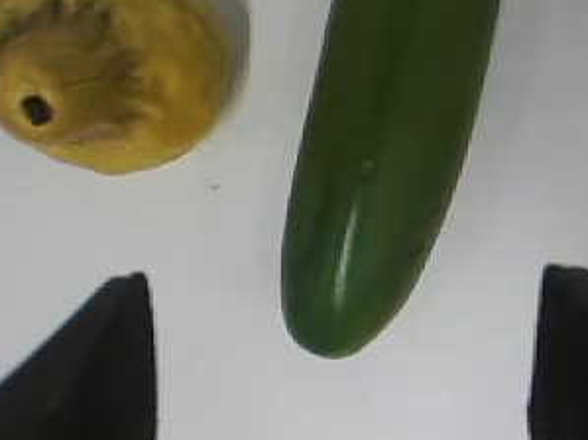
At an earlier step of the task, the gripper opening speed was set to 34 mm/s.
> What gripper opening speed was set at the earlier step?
34 mm/s
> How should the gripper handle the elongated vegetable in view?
Grasp it across its narrower width with gentle, even pressure to avoid bruising its skin.
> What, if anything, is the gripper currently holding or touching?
Nothing
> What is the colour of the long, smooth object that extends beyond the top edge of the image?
Dark green
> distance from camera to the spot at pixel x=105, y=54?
The camera is 0.251 metres from the spot at pixel x=105, y=54.
